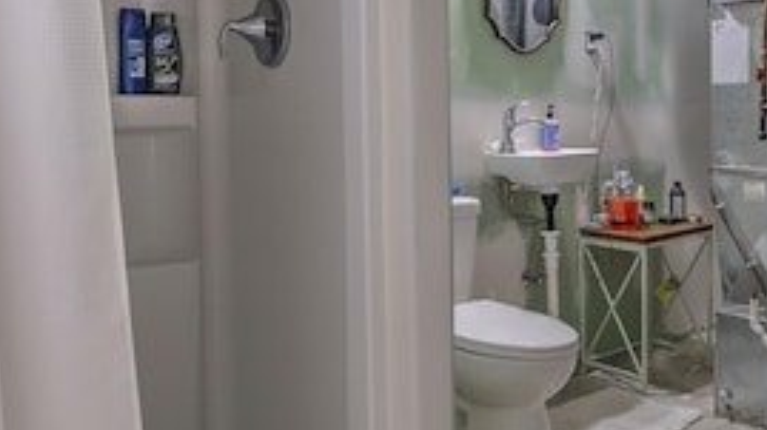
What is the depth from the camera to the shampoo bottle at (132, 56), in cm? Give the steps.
Edges: (132, 6), (133, 95)
Physical size across the line of sight ≈ 24.0 cm
Size in pixels = √((133 − 132)² + (95 − 6)²) = 89 px
Focal length ≈ 810 px
Depth = focal length × physical size ÷ size in pixels = 810 × 24.0 ÷ 89 = 218.4 cm
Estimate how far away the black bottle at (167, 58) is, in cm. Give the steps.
Edges: (164, 11), (164, 95)
Physical size across the line of sight ≈ 23.0 cm
Size in pixels = 95 − 11 = 84 px
Depth = focal length × physical size ÷ size in pixels = 810 × 23.0 ÷ 84 = 221.8 cm
